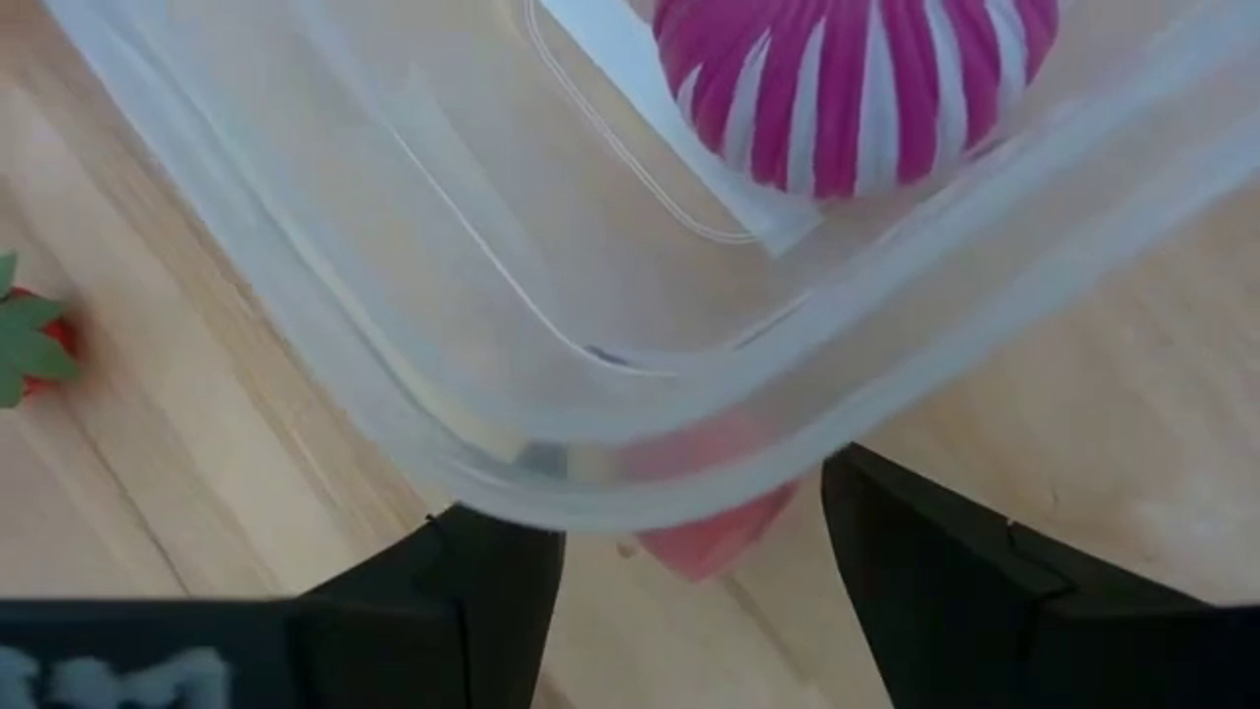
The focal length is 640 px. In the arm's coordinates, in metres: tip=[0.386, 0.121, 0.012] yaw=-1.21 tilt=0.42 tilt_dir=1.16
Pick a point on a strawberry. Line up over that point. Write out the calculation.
Strawberry: pixel (36, 335)
Spot straight below the gripper: (713, 445)
Error right in the image ≈ -0.166 m
Error up in the image ≈ 0.020 m
Image right, in the arm's axes = (cos(yaw), sin(yaw)) = (cos(-1.21), sin(-1.21)) = (0.353, -0.936)
Image up, in the arm's axes = (-sin(yaw), cos(yaw)) = (0.936, 0.353)
Move = error right × image right + error up × image up = -0.166 × (0.353, -0.936) + 0.020 × (0.936, 0.353) = (-0.040, 0.162) m
Goal = tip + move = (0.386, 0.121) + (-0.040, 0.162) = (0.346, 0.283) m
Distance to move = √((-0.040)² + 0.162²) = 0.167 m
Lined up before the move (within 0.02 m)? 0.167 ≥ 0.02, so no
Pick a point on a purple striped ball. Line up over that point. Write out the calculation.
Purple striped ball: pixel (841, 95)
Spot straight below the gripper: (713, 445)
Error right in the image ≈ 0.023 m
Error up in the image ≈ 0.054 m
Image right, in the arm's axes = (cos(yaw), sin(yaw)) = (cos(-1.21), sin(-1.21)) = (0.353, -0.936)
Image up, in the arm's axes = (-sin(yaw), cos(yaw)) = (0.936, 0.353)
Move = error right × image right + error up × image up = 0.023 × (0.353, -0.936) + 0.054 × (0.936, 0.353) = (0.059, -0.002) m
Goal = tip + move = (0.386, 0.121) + (0.059, -0.002) = (0.445, 0.119) m
Distance to move = √(0.059² + (-0.002)²) = 0.059 m
Lined up before the move (within 0.02 m)? 0.059 ≥ 0.02, so no
